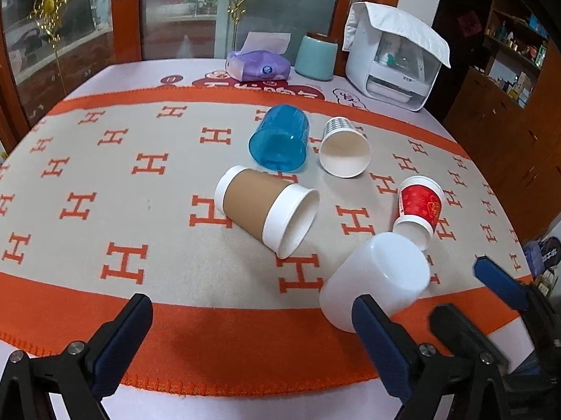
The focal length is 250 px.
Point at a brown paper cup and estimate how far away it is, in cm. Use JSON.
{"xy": [273, 209], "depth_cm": 19.5}
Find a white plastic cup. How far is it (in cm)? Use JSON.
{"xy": [386, 268], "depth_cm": 14.0}
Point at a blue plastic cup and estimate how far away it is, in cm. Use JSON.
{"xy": [278, 146], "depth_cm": 28.6}
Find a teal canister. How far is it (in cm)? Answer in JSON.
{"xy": [318, 50], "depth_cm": 50.2}
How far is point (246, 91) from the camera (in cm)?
46.1
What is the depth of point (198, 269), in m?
0.223
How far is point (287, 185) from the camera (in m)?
0.204
